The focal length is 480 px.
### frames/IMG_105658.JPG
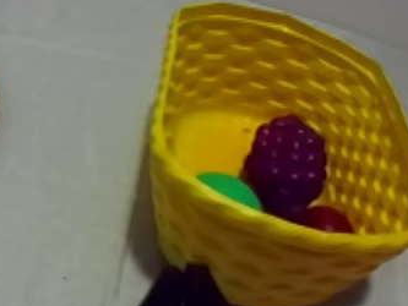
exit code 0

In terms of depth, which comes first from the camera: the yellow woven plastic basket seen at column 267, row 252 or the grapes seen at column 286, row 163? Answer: The yellow woven plastic basket
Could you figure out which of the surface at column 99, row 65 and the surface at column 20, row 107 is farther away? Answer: The surface at column 99, row 65
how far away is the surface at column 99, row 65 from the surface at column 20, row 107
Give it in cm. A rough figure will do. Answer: 10 cm
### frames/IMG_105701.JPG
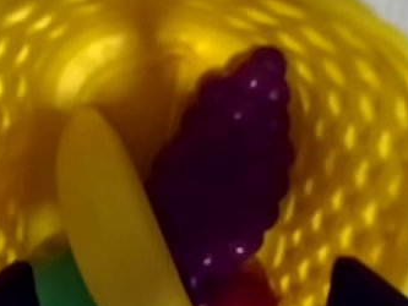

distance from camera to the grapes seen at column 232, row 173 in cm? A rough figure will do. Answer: 20 cm
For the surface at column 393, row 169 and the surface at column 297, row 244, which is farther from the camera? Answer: The surface at column 297, row 244
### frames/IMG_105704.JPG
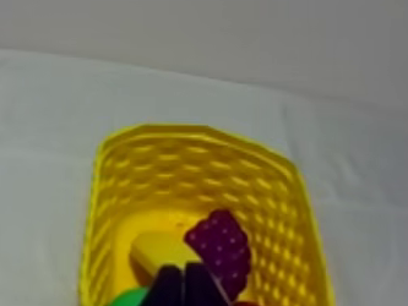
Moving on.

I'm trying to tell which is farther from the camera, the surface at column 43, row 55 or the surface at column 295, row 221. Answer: The surface at column 43, row 55
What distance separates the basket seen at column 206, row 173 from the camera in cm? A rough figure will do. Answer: 45 cm
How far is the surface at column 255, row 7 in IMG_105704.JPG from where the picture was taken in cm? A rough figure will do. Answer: 61 cm
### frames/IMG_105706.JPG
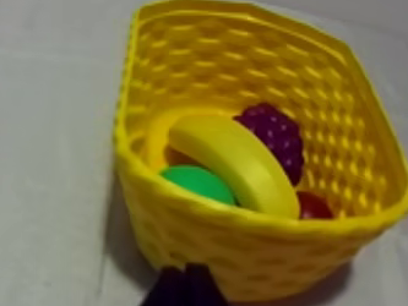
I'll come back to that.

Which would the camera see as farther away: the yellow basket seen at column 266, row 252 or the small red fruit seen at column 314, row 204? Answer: The small red fruit
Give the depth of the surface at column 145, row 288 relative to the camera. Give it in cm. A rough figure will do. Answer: 29 cm
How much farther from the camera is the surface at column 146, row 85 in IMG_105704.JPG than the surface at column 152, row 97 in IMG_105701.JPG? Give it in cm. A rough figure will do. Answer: 39 cm
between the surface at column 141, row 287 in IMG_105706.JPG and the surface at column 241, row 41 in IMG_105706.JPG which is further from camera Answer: The surface at column 241, row 41 in IMG_105706.JPG
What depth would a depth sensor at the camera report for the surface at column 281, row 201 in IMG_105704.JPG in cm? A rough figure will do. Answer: 43 cm
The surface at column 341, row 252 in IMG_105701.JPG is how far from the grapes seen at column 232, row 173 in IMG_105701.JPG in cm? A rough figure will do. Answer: 6 cm
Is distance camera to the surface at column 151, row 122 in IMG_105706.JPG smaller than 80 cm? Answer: Yes
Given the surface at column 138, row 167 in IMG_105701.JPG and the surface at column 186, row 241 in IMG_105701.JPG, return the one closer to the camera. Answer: The surface at column 186, row 241 in IMG_105701.JPG
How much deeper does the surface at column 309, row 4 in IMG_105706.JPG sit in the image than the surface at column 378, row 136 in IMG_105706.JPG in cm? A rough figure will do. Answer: 32 cm
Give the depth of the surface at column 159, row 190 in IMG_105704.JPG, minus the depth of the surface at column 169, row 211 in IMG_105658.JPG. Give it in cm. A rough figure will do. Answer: 21 cm
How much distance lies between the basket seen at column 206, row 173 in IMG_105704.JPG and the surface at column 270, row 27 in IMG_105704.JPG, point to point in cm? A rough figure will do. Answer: 28 cm
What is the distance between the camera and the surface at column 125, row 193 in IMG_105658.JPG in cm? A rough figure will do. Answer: 34 cm
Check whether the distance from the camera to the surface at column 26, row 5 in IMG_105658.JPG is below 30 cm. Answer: No
